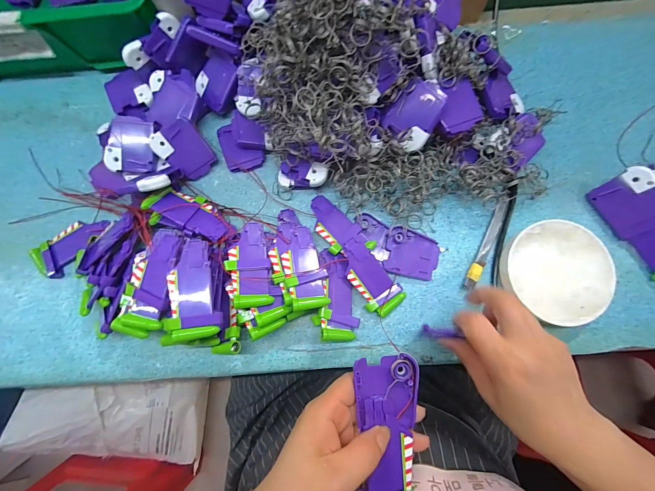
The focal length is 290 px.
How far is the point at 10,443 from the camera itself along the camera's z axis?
0.688m

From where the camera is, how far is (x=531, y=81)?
361mm

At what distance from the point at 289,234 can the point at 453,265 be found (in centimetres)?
18.7

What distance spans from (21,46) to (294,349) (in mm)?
470

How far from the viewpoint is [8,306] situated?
32.6 centimetres

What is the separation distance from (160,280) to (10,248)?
0.762 feet

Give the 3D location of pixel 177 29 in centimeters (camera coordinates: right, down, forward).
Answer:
(-17.2, -24.9, 32.9)

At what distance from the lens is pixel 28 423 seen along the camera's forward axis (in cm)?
71.2

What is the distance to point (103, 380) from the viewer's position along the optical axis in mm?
311

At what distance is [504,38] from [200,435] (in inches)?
46.33

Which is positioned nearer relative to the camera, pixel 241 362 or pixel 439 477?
pixel 439 477

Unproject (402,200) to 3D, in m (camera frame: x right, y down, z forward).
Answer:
(0.087, -0.052, 0.331)

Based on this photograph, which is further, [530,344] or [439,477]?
[439,477]

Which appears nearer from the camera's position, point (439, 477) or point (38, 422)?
point (439, 477)

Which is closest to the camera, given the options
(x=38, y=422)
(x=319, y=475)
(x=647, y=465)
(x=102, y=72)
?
(x=319, y=475)

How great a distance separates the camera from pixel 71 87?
0.375m

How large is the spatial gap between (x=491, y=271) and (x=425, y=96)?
19.8 centimetres

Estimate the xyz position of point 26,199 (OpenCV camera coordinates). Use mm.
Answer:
(-364, -56, 346)

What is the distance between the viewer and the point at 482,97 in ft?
1.087

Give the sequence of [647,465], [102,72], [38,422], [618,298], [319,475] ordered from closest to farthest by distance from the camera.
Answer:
[319,475], [647,465], [618,298], [102,72], [38,422]

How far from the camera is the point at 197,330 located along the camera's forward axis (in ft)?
0.839

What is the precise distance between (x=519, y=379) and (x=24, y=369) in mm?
490

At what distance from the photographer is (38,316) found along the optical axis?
322 millimetres
